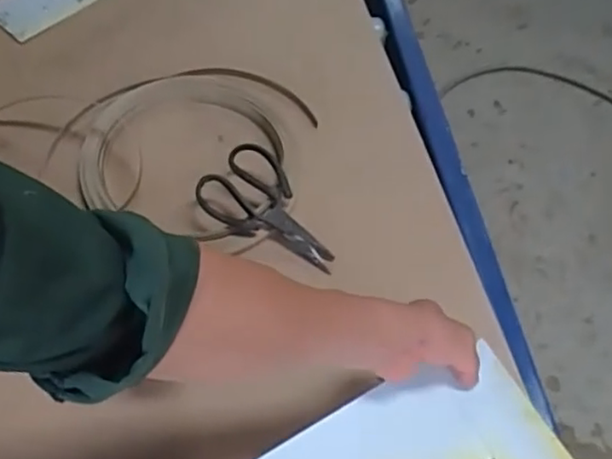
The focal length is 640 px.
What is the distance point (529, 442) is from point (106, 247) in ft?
1.486

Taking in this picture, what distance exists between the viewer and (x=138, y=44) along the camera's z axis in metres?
1.143

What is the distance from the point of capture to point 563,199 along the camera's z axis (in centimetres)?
164.6

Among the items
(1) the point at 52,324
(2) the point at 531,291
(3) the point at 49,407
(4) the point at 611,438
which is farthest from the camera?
(2) the point at 531,291

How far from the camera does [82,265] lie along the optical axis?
0.322 metres

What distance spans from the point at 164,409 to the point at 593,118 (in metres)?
1.508

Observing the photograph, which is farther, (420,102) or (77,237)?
(420,102)

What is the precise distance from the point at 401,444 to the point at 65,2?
85.7 cm

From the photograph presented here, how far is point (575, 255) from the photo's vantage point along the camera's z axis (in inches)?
62.42

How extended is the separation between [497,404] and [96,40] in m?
0.782

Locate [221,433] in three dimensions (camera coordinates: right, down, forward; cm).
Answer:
(-9.0, 21.4, 67.5)

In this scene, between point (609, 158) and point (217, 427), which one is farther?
point (609, 158)

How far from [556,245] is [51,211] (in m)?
1.470

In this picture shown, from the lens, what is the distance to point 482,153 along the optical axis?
1.719 m

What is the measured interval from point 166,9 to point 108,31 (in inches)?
6.43

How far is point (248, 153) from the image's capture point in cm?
81.9

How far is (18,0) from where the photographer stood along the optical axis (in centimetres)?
100.9

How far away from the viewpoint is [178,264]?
0.396 metres

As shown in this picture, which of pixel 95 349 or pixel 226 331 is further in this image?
pixel 226 331

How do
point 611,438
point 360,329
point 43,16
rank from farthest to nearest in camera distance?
point 611,438
point 43,16
point 360,329

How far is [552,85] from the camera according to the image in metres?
1.838

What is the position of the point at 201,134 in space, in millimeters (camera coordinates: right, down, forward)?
(-148, -134, 886)

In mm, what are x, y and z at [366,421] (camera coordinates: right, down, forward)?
(53, 171, 581)
